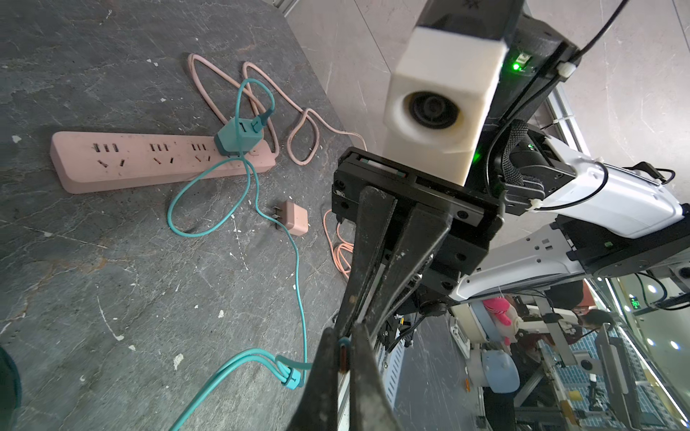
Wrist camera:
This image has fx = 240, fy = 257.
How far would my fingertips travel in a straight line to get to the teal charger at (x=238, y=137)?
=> 262 mm
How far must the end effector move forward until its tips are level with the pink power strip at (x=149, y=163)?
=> 167 mm
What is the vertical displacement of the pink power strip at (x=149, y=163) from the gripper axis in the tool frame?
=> 15 mm up
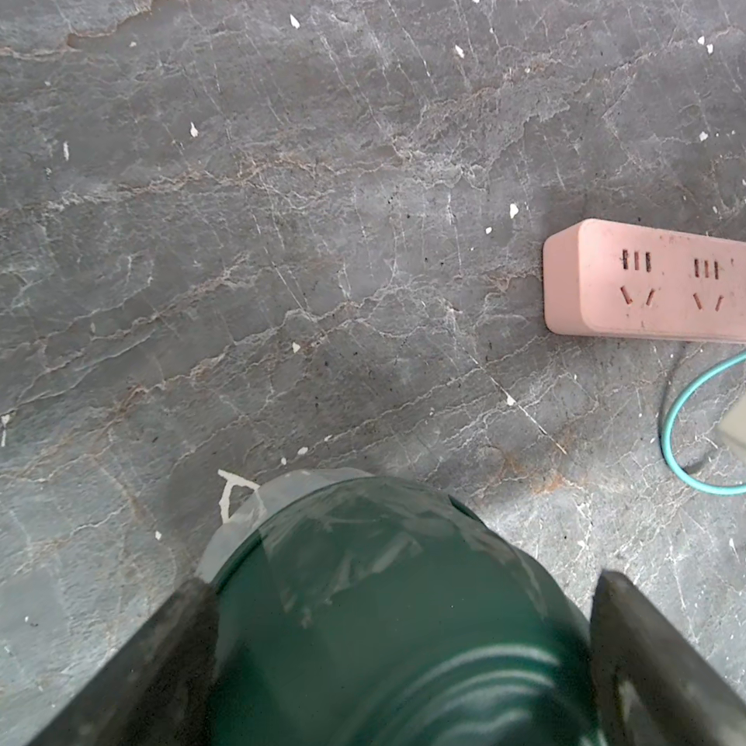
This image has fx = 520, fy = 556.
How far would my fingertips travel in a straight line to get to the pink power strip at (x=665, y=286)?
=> 183 mm
